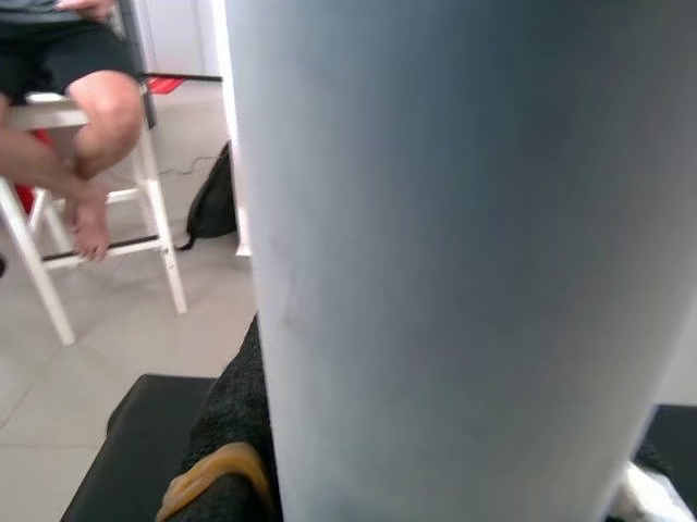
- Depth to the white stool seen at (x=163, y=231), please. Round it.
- Roughly 1.20 m from the viewpoint.
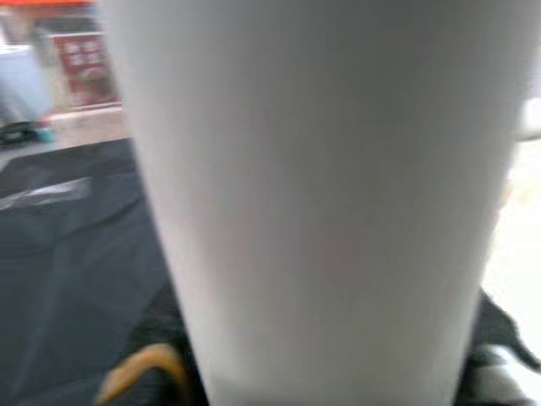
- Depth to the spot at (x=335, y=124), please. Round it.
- Roughly 0.04 m from the viewpoint.
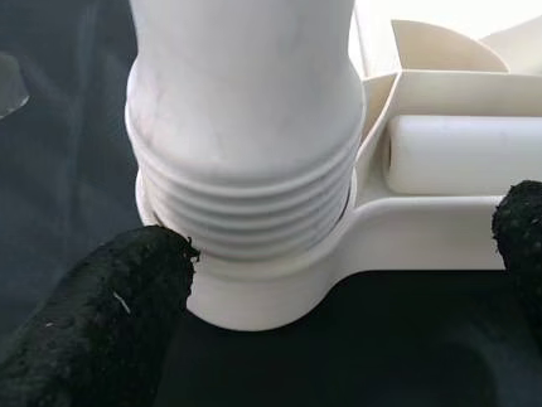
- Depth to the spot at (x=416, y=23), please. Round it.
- Roughly 0.18 m from the viewpoint.
